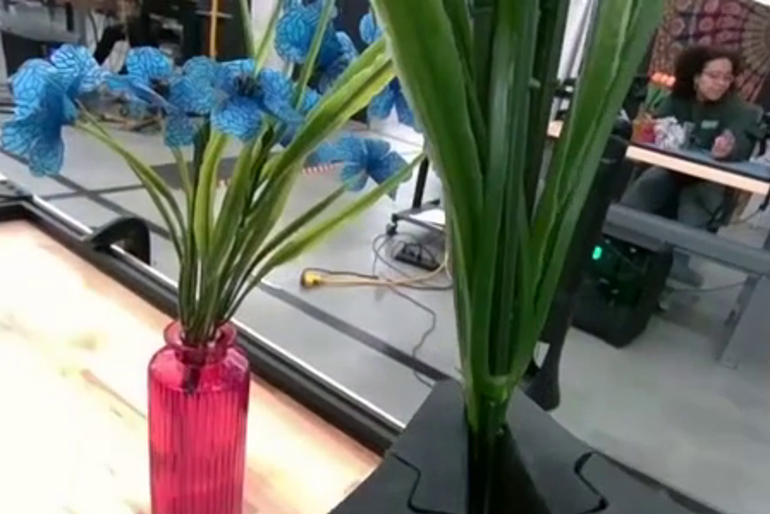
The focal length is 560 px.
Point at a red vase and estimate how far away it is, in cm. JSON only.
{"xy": [200, 380], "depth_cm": 28.2}
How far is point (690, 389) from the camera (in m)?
2.419
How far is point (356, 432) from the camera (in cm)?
43.1
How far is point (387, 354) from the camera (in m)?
2.527
